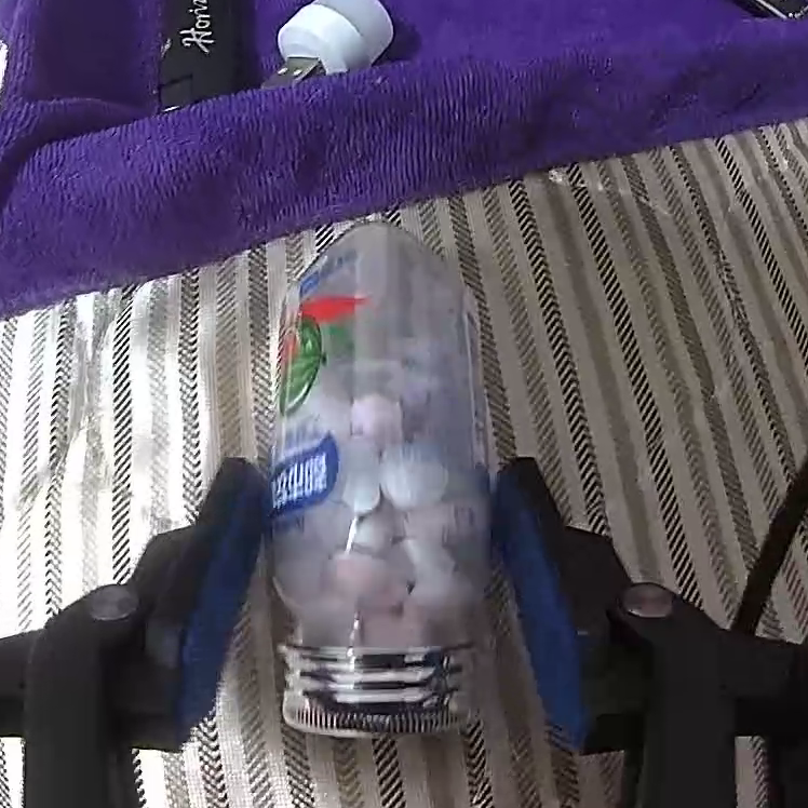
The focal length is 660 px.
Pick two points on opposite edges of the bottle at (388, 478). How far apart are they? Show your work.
Physical span: about 3.5 cm
Edges: (270, 480), (487, 478)
Span in the image = sqrt((487 - 270)^2 + (480 - 478)^2) = 217 px
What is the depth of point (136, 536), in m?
0.12
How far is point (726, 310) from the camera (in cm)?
14.2
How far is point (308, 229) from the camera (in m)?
0.15
